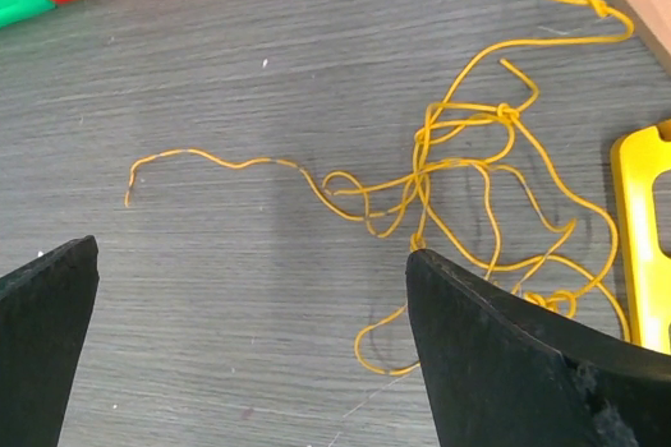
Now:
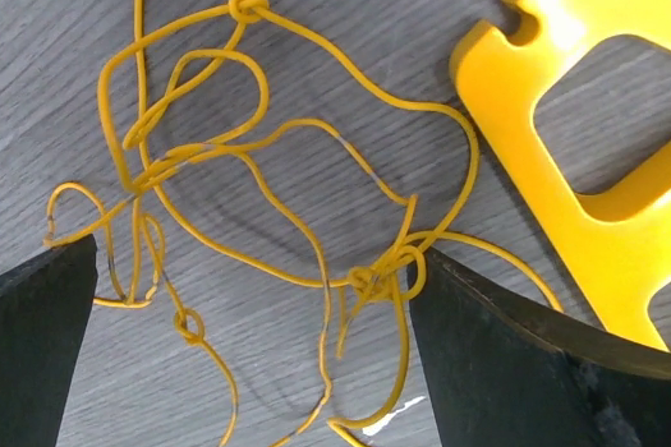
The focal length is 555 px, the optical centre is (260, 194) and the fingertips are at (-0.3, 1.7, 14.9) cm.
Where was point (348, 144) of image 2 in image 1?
[530, 193]
